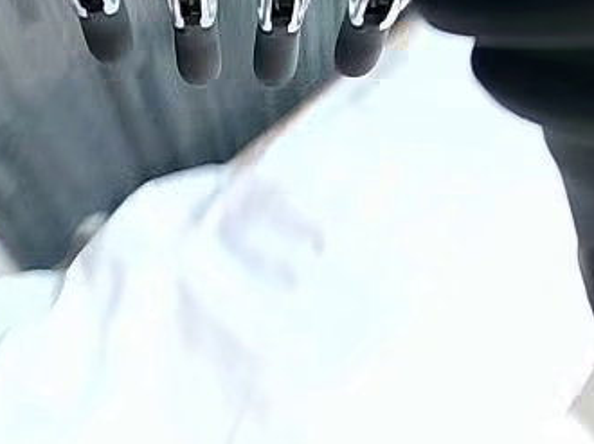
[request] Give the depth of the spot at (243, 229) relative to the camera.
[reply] 52.7 cm.
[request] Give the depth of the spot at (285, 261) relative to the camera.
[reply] 50.2 cm.
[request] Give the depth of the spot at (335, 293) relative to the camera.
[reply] 48.1 cm.
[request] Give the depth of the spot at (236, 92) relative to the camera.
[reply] 103.3 cm.
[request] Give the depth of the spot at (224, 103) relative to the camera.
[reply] 102.6 cm.
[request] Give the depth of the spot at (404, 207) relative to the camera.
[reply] 54.0 cm.
